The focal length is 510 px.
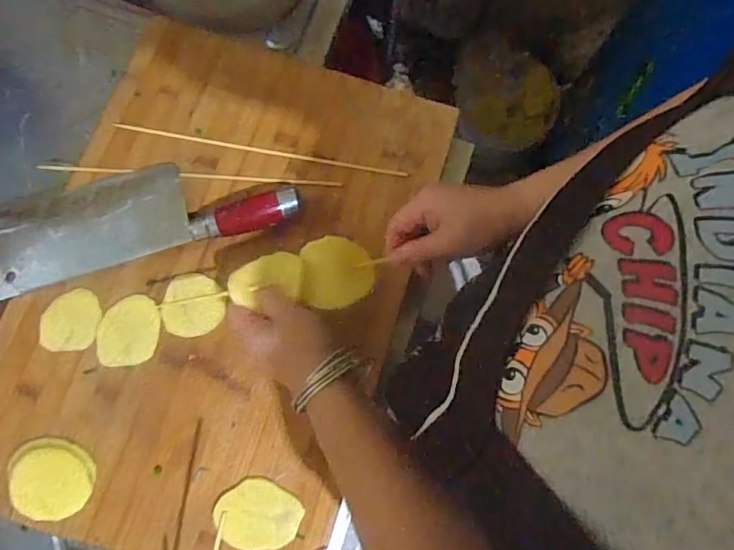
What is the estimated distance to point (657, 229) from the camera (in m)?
0.20

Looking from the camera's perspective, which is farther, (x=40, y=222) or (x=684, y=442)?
(x=40, y=222)

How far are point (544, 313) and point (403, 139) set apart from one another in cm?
35.7

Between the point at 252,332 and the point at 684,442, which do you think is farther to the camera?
the point at 252,332

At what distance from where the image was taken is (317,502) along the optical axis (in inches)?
18.30

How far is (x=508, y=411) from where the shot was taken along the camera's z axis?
216 mm

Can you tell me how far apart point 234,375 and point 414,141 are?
0.983 feet

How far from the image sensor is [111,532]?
17.98 inches

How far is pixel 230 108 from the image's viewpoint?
1.789 ft

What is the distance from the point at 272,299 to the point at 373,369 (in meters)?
0.10

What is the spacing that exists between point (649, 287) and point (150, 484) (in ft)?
1.45

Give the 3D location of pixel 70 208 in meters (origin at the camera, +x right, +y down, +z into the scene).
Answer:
(-0.297, -0.067, 0.513)

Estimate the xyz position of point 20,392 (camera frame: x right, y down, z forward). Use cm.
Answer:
(-32.3, 11.0, 48.2)

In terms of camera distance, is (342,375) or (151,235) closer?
(342,375)

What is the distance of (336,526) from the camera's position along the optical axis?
46.1 centimetres

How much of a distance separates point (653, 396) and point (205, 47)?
548mm

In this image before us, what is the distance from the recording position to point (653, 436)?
0.17m

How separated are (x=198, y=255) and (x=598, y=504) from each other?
0.43m

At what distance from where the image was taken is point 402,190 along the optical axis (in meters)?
0.53

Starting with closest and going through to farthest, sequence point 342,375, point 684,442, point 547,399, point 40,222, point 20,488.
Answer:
point 684,442 < point 547,399 < point 342,375 < point 20,488 < point 40,222

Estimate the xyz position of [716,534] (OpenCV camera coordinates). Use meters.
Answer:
(0.095, 0.070, 0.140)

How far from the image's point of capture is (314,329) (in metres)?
0.41

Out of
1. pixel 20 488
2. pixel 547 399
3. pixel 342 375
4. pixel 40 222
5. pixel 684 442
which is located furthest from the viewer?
pixel 40 222
